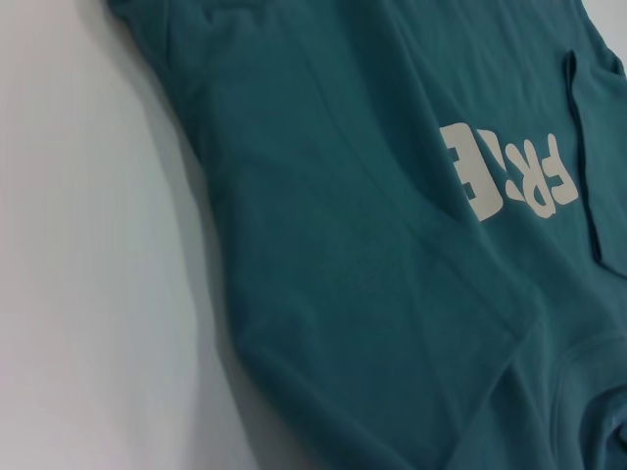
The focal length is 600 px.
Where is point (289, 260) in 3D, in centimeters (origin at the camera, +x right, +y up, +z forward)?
(-0.6, -0.7, 18.7)

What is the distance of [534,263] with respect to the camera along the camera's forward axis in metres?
0.285

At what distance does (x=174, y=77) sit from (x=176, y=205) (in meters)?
0.043

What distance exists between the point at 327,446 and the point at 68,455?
69mm

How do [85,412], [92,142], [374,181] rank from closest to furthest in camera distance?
[85,412]
[92,142]
[374,181]

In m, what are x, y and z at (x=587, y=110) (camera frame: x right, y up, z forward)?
(0.204, 0.094, 0.439)

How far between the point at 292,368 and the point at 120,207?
70mm

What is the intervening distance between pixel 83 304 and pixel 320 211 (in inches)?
3.21

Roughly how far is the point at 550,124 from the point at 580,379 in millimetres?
188

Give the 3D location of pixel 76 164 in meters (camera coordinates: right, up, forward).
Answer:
(-0.068, 0.022, 0.178)

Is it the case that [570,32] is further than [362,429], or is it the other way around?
[570,32]

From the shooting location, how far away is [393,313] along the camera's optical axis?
20.4 centimetres

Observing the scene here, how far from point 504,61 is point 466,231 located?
7.95 inches

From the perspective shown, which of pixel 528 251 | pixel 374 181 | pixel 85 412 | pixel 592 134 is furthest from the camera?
pixel 592 134

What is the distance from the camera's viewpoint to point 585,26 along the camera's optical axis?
52.8 cm

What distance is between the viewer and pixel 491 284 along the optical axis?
0.768ft

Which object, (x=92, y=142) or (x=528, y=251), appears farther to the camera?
(x=528, y=251)

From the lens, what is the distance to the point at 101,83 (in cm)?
19.7

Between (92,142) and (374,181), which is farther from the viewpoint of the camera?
(374,181)

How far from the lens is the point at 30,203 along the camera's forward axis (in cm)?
16.5

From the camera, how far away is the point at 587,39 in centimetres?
51.7

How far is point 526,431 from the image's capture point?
0.223 metres

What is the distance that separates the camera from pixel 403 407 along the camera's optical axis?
19.0 centimetres
